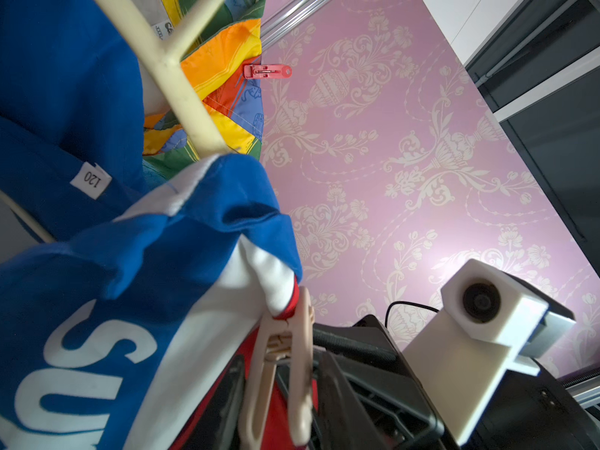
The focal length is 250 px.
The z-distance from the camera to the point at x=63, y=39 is 111 mm.
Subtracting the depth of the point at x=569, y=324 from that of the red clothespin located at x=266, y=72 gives 156 mm.
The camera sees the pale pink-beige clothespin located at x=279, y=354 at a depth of 100 mm.
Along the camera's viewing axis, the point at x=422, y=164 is 617 mm out.
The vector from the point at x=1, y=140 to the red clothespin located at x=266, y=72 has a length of 237 mm.
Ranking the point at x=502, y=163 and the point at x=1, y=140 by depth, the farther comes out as the point at x=502, y=163.
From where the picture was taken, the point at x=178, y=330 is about 100 mm away.
